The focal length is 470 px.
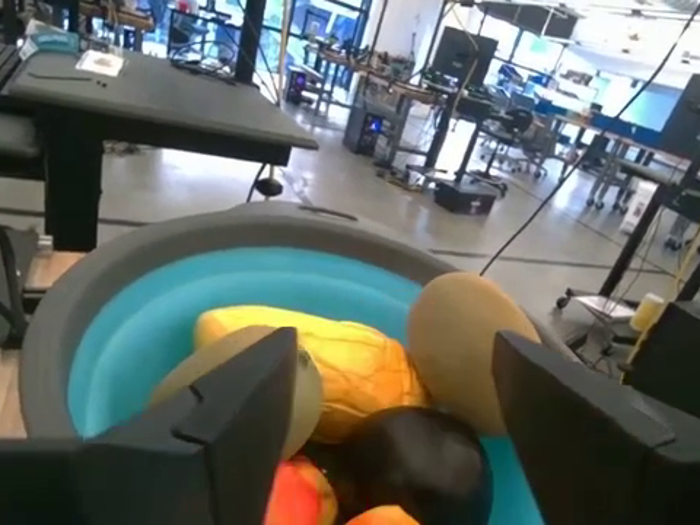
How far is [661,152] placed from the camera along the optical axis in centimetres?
254.3

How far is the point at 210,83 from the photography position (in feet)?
3.415

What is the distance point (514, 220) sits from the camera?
455.1 cm

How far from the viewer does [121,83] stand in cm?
80.0

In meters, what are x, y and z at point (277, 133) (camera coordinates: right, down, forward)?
(-0.125, -0.225, 0.829)

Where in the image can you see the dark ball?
[406,446]

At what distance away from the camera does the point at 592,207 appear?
5.706 m

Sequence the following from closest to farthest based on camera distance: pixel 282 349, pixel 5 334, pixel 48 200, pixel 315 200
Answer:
1. pixel 282 349
2. pixel 5 334
3. pixel 48 200
4. pixel 315 200

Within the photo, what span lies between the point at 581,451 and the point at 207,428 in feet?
0.181

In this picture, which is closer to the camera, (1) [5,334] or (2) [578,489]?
(2) [578,489]

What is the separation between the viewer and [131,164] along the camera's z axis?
10.380 ft

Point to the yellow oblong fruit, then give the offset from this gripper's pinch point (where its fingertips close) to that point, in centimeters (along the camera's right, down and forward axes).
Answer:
(333, 358), offset (-2.0, 2.1, 9.1)

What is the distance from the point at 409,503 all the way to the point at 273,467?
87 millimetres

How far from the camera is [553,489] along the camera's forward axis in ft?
0.260

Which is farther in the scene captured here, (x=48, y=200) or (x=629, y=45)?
(x=629, y=45)

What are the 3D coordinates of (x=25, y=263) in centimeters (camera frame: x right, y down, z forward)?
(-34.6, 0.1, 50.8)

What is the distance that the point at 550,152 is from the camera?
512.8 cm

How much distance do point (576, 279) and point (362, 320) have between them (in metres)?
3.767

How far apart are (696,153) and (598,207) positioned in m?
3.681
